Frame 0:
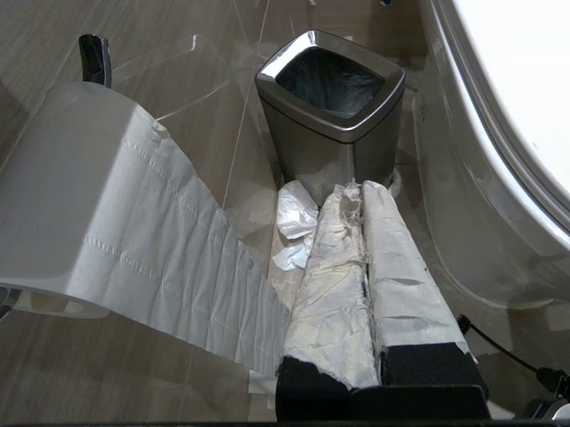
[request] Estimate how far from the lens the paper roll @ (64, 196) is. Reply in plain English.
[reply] From where the picture was taken, the paper roll @ (64, 196) is about 187 millimeters away.
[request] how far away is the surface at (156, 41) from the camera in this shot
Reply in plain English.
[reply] Along the camera's viewing axis, the surface at (156, 41) is 435 millimeters out.
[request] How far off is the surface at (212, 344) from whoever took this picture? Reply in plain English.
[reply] The z-distance from the camera to the surface at (212, 344) is 309 millimeters.
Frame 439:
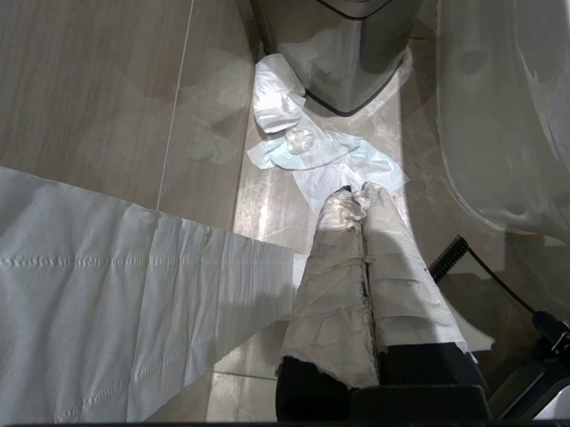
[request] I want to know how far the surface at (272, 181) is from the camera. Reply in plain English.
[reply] The camera is separated from the surface at (272, 181) by 689 millimeters.
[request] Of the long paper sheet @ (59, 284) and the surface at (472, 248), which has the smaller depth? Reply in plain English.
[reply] Between the long paper sheet @ (59, 284) and the surface at (472, 248), the one that comes first in depth is the long paper sheet @ (59, 284).
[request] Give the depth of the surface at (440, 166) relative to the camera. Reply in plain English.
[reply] Looking through the camera, the surface at (440, 166) is about 690 millimeters away.
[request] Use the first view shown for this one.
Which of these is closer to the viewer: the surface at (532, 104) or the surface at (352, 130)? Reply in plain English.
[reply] When the surface at (532, 104) and the surface at (352, 130) are compared by distance to the camera, the closer is the surface at (532, 104).
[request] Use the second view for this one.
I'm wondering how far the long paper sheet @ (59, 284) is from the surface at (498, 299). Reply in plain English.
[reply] The segment joining the surface at (498, 299) and the long paper sheet @ (59, 284) has a length of 697 millimeters.
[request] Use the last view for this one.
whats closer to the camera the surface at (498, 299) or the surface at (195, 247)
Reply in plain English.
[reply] Between the surface at (498, 299) and the surface at (195, 247), the one more in the foreground is the surface at (195, 247).
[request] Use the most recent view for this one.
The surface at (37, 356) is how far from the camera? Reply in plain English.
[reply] From where the picture was taken, the surface at (37, 356) is about 131 millimeters away.
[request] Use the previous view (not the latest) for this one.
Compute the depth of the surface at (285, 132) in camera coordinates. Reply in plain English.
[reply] From where the picture was taken, the surface at (285, 132) is about 724 millimeters away.
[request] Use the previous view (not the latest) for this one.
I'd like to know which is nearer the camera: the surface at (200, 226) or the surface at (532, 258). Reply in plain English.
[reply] Weighing the surface at (200, 226) against the surface at (532, 258) for camera distance, the nearer is the surface at (200, 226).
